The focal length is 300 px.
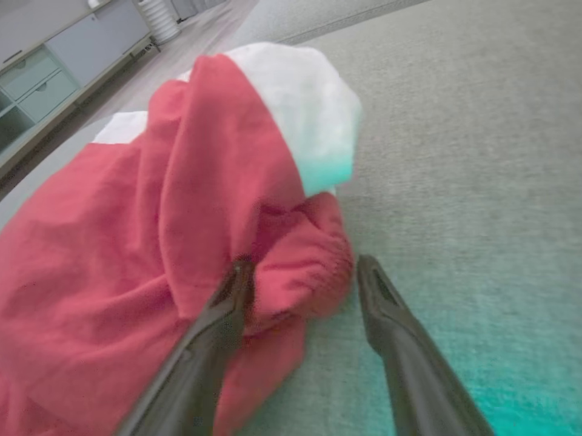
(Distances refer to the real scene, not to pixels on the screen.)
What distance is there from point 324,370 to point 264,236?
0.048 m

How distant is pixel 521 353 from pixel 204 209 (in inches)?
3.96

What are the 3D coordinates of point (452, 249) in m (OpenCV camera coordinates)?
(0.056, 0.011, 0.100)

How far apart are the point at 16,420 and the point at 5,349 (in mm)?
24

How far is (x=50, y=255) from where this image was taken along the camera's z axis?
0.098 metres

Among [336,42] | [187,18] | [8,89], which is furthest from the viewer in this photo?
[187,18]

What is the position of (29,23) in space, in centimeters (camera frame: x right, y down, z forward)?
(-187.4, -139.9, 219.1)

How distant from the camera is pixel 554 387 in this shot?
0.068 m

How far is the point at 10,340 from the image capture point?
85 mm

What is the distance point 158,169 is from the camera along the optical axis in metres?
0.102

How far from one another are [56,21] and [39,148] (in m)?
1.061

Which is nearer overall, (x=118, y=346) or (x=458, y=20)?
(x=118, y=346)

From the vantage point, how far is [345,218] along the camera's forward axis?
0.126 m

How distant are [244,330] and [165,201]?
47mm

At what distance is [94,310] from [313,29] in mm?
525

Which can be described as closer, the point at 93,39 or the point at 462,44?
the point at 462,44

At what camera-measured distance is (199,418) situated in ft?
0.207

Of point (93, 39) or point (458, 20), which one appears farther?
point (93, 39)

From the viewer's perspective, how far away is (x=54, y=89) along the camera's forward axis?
1.997 meters

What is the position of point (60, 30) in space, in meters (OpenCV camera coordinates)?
(-1.522, -1.242, 2.042)

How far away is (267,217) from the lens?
0.316 feet

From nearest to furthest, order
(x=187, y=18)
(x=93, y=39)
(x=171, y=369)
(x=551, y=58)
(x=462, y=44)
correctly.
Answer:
(x=171, y=369) → (x=551, y=58) → (x=462, y=44) → (x=93, y=39) → (x=187, y=18)

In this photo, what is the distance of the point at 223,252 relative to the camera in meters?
0.098
